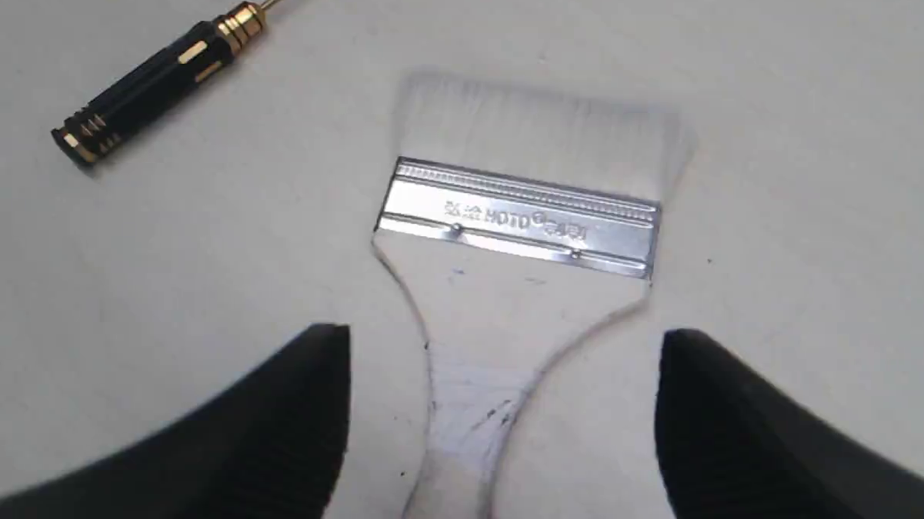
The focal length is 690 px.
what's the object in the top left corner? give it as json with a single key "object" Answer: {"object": "screwdriver"}
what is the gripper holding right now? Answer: it isn't holding anything, the dark fingers look open and empty.
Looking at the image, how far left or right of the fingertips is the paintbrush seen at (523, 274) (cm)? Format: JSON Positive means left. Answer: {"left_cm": -0.7}
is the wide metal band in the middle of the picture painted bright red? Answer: no, it's silver
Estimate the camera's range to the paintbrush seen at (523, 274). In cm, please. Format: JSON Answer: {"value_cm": 23.1}
